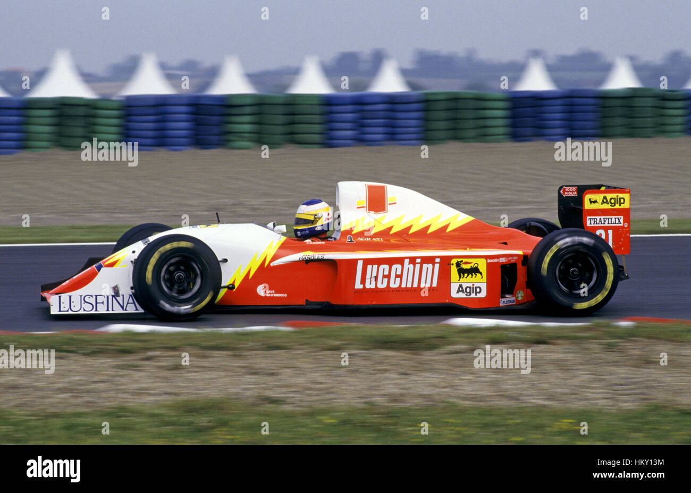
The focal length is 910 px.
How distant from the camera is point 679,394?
5.66 meters

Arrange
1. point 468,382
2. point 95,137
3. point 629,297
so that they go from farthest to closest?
point 95,137 → point 629,297 → point 468,382

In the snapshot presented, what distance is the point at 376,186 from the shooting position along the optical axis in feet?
26.8

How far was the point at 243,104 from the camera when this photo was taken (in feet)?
62.8

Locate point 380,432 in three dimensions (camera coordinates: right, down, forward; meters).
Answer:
(0.19, 1.01, 4.91)

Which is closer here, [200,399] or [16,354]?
[200,399]

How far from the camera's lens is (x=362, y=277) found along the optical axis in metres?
7.73

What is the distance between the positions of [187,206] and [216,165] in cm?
336

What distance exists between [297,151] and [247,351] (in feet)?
45.3

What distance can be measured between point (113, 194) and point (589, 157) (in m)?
10.5

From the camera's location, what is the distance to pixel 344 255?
7.68 metres

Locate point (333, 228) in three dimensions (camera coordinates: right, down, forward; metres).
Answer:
(-0.11, -0.17, 8.40)

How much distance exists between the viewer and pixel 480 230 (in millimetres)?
8258

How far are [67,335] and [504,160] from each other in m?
14.1

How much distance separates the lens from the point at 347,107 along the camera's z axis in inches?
766

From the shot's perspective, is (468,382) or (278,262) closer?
(468,382)

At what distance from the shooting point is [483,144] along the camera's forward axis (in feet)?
67.3

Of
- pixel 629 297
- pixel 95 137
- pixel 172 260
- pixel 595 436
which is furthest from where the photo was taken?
pixel 95 137

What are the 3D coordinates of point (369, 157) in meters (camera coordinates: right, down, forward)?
(0.53, -1.96, 20.03)

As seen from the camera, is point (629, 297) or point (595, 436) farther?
point (629, 297)

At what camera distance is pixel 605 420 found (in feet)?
16.7

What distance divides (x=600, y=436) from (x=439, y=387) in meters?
1.26

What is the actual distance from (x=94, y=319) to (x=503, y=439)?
4343 mm
